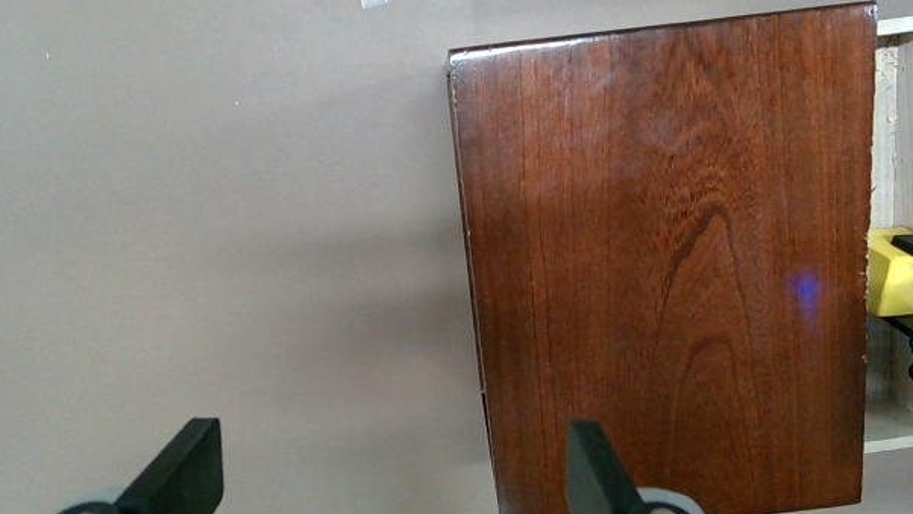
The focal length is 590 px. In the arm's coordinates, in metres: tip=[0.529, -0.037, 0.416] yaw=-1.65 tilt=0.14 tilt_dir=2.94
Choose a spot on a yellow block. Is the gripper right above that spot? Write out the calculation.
Yellow block: at (891, 266)
Where the gripper would land: (428, 179)
Offset right in the image ≈ 0.331 m
Offset up in the image ≈ -0.041 m
Image right, in the arm's axes = (cos(yaw), sin(yaw)) = (cos(-1.65), sin(-1.65)) = (-0.079, -0.997)
Image up, in the arm's axes = (-sin(yaw), cos(yaw)) = (0.997, -0.079)
Move = offset right × image right + offset up × image up = 0.331 × (-0.079, -0.997) + (-0.041) × (0.997, -0.079) = (-0.067, -0.327) m
Target = tip + move = (0.529, -0.037) + (-0.067, -0.327) = (0.462, -0.364) m
Length of the move = √((-0.067)² + (-0.327)²) = 0.334 m
Lined up (within 0.02 m)? 0.334 ≥ 0.02, so no
